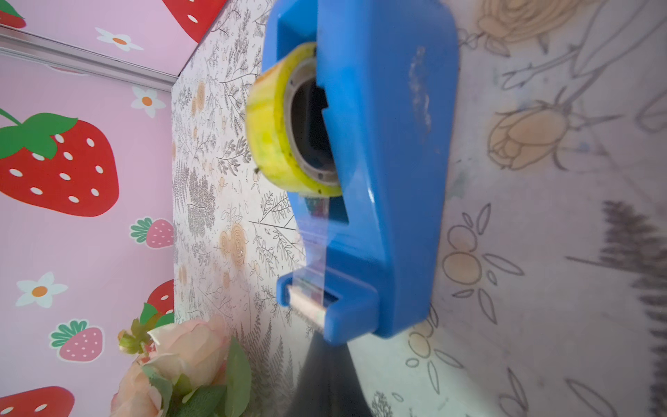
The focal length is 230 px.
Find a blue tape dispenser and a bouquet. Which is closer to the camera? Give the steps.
Blue tape dispenser: pixel (353, 96), depth ≈ 6.0 cm
Bouquet: pixel (188, 375), depth ≈ 19.3 cm
Comparison: 6.0 < 19.3
Closer: blue tape dispenser
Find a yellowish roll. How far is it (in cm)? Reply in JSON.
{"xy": [276, 161], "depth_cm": 6.7}
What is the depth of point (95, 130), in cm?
47.5
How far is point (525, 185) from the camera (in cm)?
7.2
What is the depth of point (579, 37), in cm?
6.3
